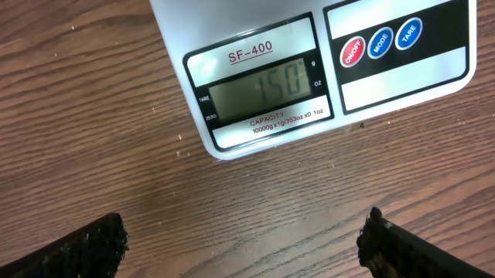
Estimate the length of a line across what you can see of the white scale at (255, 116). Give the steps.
Actual span ≈ 15.5 cm
Opposite edges: (178, 79), (469, 79)
Span in the image = 469 - 178 = 291 px
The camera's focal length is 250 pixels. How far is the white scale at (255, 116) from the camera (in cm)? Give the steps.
Distance from the camera = focal length × actual span / span in the image = 250 × 15.5 / 291 = 13.3 cm
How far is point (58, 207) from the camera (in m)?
0.168
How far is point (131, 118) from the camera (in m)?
0.155
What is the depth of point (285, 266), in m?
0.175
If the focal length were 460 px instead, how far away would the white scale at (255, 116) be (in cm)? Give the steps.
Distance from the camera = focal length × actual span / span in the image = 460 × 15.5 / 291 = 24.5 cm
